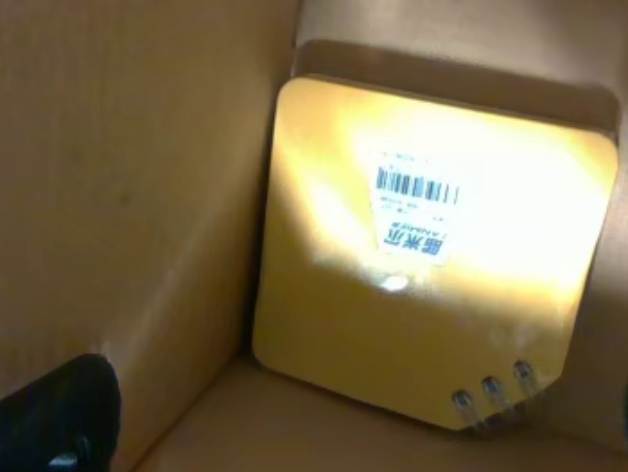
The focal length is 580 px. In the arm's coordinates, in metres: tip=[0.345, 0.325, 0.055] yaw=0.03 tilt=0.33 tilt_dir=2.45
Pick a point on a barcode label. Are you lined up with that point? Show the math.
Barcode label: pixel (415, 187)
Spot straight below the gripper: (414, 291)
Gap right in the picture ≈ 0.000 m
Gap up in the picture ≈ 0.025 m
Picture right, in the arm's axes = (cos(yaw), sin(yaw)) = (cos(0.03), sin(0.03)) = (1.000, 0.030)
Picture up, in the arm's axes = (-sin(yaw), cos(yaw)) = (-0.030, 1.000)
Move = gap right × picture right + gap up × picture up = 0.000 × (1.000, 0.030) + 0.025 × (-0.030, 1.000) = (-0.001, 0.025) m
New position = tip + move = (0.345, 0.325) + (-0.001, 0.025) = (0.344, 0.350) m
Length of the move = √((-0.001)² + 0.025²) = 0.025 m
Lined up (within 0.02 m)? 0.025 ≥ 0.02, so no
